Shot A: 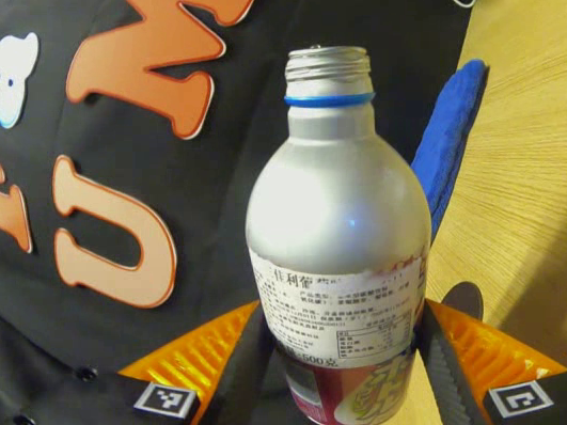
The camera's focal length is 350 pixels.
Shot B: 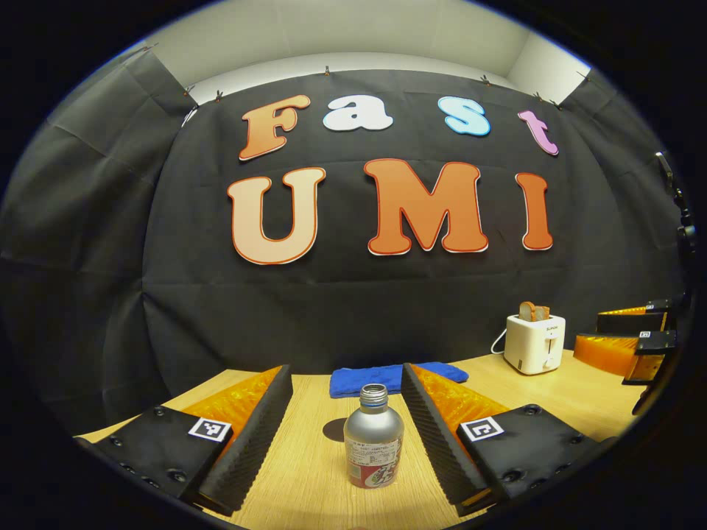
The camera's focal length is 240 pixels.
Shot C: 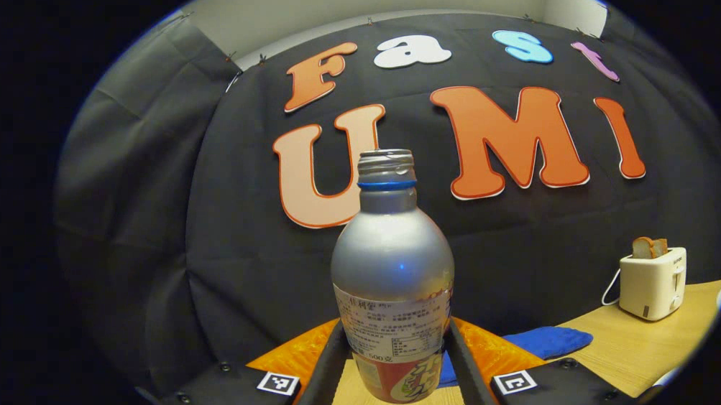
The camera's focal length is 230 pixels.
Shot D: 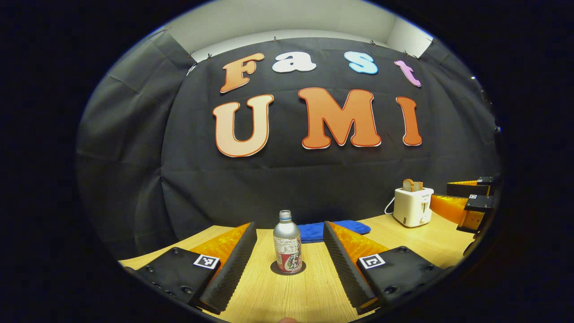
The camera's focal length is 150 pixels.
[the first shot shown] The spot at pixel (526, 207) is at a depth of 199 millimeters.
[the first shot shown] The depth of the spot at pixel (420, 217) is 89 millimeters.
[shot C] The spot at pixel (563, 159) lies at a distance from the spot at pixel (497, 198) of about 213 millimeters.
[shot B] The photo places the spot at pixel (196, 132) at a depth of 547 millimeters.
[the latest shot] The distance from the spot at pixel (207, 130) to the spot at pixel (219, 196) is 323 millimeters.
